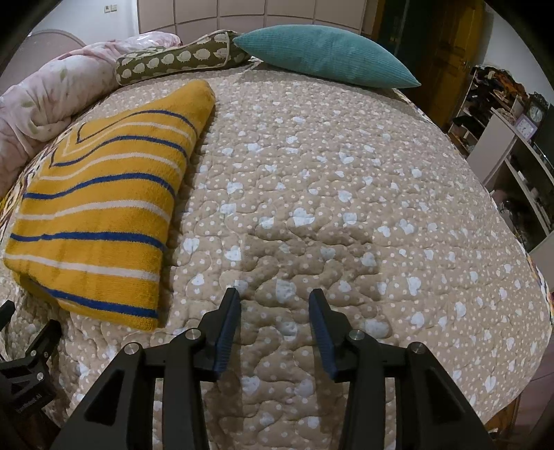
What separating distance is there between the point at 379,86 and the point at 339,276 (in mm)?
473

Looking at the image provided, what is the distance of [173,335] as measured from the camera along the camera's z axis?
0.351 feet

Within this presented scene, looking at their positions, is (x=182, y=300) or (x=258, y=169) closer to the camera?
(x=182, y=300)

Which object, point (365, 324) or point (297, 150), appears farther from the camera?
point (297, 150)

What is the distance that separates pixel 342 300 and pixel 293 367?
0.051 metres

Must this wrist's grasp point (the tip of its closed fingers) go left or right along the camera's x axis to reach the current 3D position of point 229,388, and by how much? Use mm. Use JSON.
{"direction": "left", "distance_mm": 25}

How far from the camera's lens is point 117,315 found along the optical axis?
8.9cm

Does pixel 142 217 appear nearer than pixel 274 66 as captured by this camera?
Yes

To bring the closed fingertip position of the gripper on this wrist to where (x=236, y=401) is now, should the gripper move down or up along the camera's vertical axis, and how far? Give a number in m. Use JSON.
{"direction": "down", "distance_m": 0.054}

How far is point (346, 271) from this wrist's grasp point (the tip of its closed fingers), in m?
0.051

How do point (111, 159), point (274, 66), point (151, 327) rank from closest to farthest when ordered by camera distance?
point (151, 327) < point (111, 159) < point (274, 66)

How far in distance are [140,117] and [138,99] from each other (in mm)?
310

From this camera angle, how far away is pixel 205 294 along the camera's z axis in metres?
0.122

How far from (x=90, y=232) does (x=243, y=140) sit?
17.3cm

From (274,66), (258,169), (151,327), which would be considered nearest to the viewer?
(151,327)

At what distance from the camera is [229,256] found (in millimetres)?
136

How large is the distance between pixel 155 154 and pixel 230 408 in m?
0.174

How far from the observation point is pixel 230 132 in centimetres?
21.9

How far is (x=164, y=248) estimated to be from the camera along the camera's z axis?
0.125 meters

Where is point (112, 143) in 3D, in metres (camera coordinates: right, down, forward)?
(-0.128, -0.076, 0.122)

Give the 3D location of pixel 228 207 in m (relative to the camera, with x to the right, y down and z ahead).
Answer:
(-0.034, -0.024, 0.158)

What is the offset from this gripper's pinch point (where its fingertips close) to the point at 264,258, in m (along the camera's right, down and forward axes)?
(-0.007, -0.024, 0.008)

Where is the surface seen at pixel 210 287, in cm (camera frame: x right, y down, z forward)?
(-3.9, 3.0, 12.5)

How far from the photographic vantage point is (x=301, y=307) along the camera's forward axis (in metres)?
0.123

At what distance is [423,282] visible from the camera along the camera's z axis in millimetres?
132

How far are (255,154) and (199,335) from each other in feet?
0.557

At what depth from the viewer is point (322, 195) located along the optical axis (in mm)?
173
